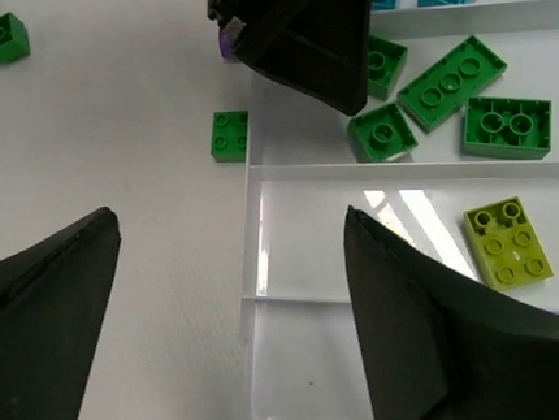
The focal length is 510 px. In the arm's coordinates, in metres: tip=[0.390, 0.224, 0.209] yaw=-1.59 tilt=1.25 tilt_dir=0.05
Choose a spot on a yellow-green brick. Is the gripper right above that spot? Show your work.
Yellow-green brick: pixel (508, 242)
Spot straight below the gripper: (304, 294)
Gap right in the image ≈ 0.119 m
Gap up in the image ≈ 0.023 m
Image right, in the arm's axes = (cos(yaw), sin(yaw)) = (cos(-1.59), sin(-1.59)) = (-0.019, -1.000)
Image up, in the arm's axes = (-sin(yaw), cos(yaw)) = (1.000, -0.019)
Move = gap right × image right + gap up × image up = 0.119 × (-0.019, -1.000) + 0.023 × (1.000, -0.019) = (0.021, -0.119) m
Goal = tip + move = (0.390, 0.224) + (0.021, -0.119) = (0.411, 0.105) m
Distance to move = √(0.021² + (-0.119)²) = 0.121 m
Lined up (within 0.02 m)? 0.121 ≥ 0.02, so no
